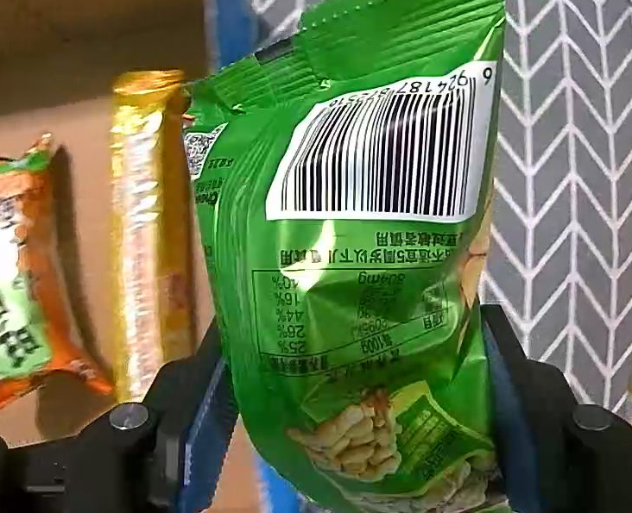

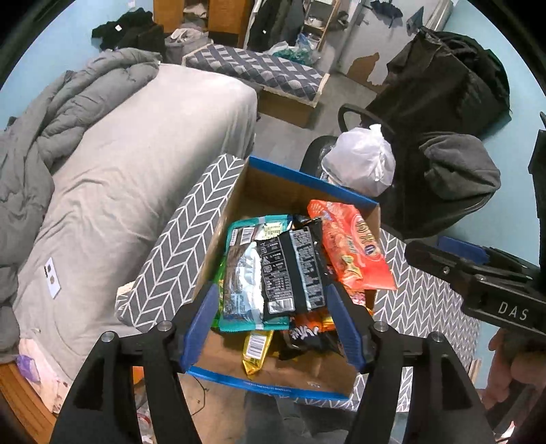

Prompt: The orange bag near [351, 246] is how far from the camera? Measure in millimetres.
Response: The orange bag near [351, 246] sits about 245 millimeters away.

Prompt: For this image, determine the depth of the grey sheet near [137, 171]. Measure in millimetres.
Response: I'd say 647 millimeters.

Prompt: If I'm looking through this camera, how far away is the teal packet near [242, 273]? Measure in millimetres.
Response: 258 millimeters or so.

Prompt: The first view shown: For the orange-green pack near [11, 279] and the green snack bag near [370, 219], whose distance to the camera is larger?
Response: Looks like the orange-green pack.

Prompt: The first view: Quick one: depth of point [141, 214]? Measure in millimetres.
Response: Approximately 262 millimeters.

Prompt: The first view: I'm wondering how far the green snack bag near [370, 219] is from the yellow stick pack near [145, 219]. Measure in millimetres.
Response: ~207 millimeters

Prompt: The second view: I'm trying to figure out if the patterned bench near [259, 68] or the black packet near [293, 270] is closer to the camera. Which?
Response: The black packet, I think.

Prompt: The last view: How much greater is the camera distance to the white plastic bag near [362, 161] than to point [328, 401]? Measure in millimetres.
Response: 330 millimeters more distance.

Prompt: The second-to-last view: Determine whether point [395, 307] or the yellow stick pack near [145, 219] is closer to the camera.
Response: Pretty sure it's point [395, 307].

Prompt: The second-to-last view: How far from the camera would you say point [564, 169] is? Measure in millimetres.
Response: Looks like 278 millimeters.

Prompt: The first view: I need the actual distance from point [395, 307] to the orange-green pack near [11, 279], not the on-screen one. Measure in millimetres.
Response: 233 millimeters

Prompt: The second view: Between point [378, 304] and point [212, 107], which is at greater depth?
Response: The more distant is point [212, 107].

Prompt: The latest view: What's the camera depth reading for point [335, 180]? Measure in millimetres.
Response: 684 millimeters, roughly.

